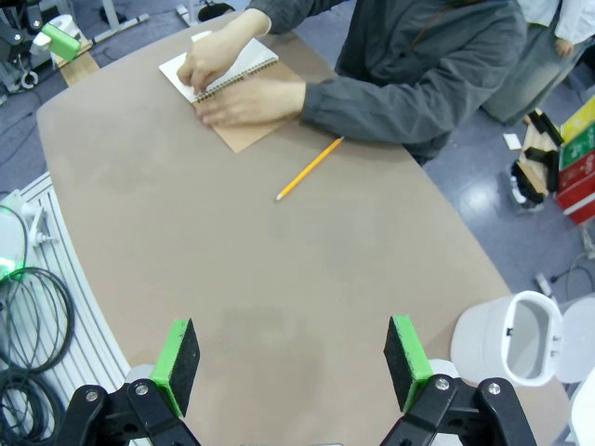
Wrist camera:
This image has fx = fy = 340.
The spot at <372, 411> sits 44.4 cm from the camera.
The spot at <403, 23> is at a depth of 52.0 cm.
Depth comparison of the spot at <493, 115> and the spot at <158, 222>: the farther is the spot at <493, 115>.
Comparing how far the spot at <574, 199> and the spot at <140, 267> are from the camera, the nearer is the spot at <140, 267>.
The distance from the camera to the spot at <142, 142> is 54.8 cm.
